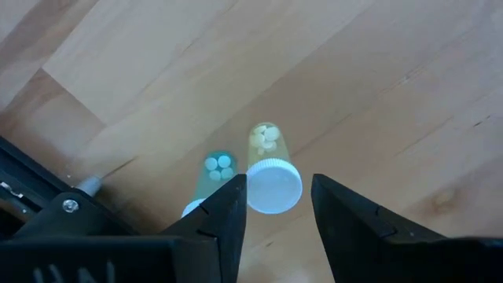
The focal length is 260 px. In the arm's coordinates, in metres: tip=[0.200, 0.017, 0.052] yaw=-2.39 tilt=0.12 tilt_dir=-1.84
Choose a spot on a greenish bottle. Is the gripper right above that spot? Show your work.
Greenish bottle: at (270, 170)
Spot straight below the gripper: (277, 188)
Error right in the image ≈ -0.003 m
Error up in the image ≈ 0.008 m
Image right, in the arm's axes = (cos(yaw), sin(yaw)) = (cos(-2.39), sin(-2.39)) = (-0.731, -0.683)
Image up, in the arm's axes = (-sin(yaw), cos(yaw)) = (0.683, -0.731)
Move = error right · image right + error up · image up = -0.003 · (-0.731, -0.683) + 0.008 · (0.683, -0.731) = (0.008, -0.004) m
Goal = tip + move = (0.200, 0.017) + (0.008, -0.004) = (0.208, 0.013) m
Distance to move = √(0.008² + (-0.004)²) = 0.009 m
Lined up (within 0.02 m)? 0.009 < 0.02, so yes
